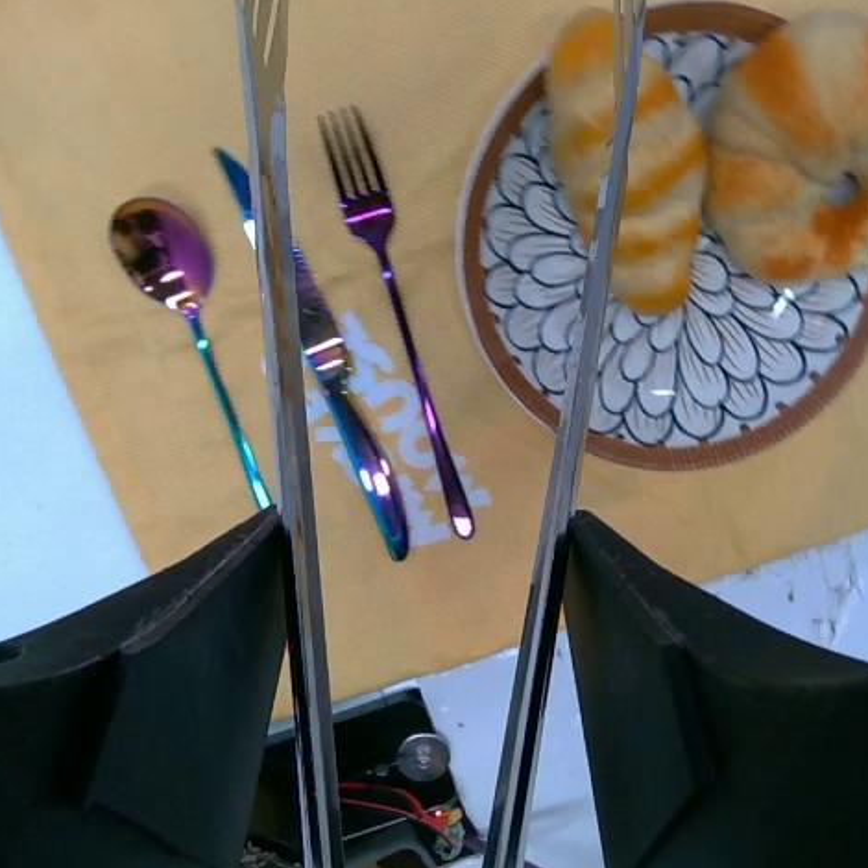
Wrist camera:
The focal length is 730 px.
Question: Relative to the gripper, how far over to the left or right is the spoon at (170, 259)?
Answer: Left 12.3 cm

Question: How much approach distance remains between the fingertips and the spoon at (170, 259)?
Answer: Approx. 18.1 cm

